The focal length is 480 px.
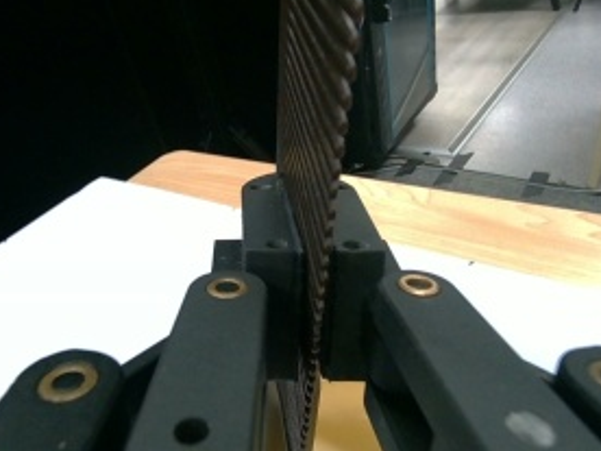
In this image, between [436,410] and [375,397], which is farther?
[375,397]

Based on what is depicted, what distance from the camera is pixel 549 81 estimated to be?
81.18 inches

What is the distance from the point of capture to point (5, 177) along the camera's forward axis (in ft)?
3.385

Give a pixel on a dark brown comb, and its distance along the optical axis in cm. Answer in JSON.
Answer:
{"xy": [321, 105], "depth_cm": 7.5}

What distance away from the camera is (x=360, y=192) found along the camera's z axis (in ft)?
1.406

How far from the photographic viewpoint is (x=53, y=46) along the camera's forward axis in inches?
41.84

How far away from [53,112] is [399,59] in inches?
42.80

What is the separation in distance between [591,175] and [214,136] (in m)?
1.127

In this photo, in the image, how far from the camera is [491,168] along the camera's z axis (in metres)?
1.630

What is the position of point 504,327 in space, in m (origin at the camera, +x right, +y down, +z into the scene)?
(0.110, 0.056, 0.268)

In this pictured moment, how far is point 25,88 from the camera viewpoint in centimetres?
102.8

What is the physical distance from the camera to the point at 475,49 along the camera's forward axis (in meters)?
2.538

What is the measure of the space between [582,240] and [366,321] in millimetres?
308

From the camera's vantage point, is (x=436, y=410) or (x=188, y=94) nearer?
(x=436, y=410)

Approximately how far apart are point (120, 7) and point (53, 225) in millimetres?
954

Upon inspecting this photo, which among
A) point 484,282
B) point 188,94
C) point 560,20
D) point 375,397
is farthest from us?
point 560,20

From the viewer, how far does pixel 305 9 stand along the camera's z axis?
8.2 centimetres

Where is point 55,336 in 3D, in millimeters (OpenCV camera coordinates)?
(-173, 78, 319)
